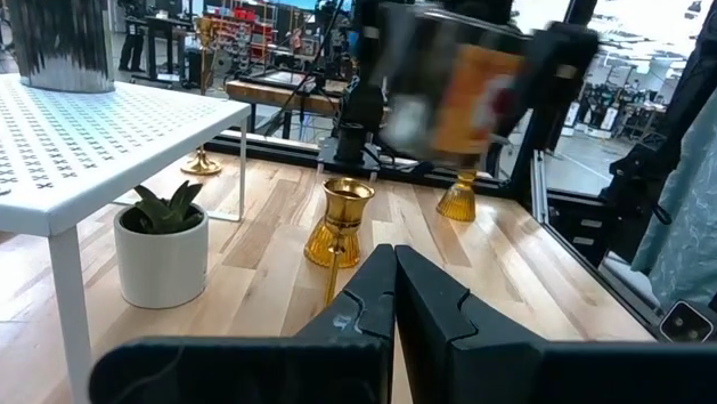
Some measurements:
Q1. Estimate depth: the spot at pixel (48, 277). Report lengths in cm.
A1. Approx. 34.4 cm

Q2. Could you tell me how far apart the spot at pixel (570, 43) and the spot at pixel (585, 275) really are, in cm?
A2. Approx. 38.7 cm

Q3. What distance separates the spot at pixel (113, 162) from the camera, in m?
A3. Approx. 0.220 m

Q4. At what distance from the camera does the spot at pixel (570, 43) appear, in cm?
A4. Approx. 25.7 cm

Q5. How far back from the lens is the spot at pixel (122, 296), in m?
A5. Approx. 0.337 m

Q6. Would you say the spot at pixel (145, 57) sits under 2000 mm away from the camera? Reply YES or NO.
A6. NO

